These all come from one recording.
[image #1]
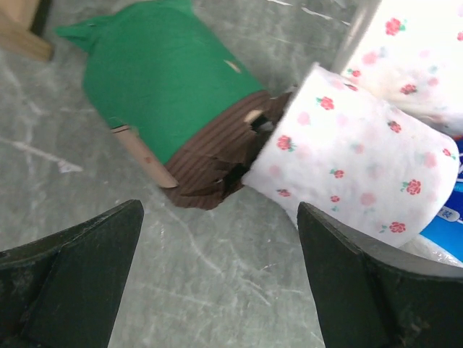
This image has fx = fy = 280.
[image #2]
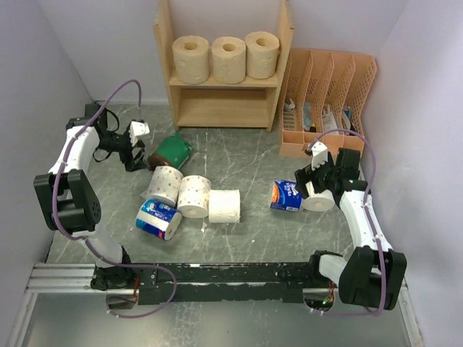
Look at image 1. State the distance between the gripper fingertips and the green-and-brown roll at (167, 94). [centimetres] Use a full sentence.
The green-and-brown roll at (167, 94) sits 9.3cm from the gripper's fingertips.
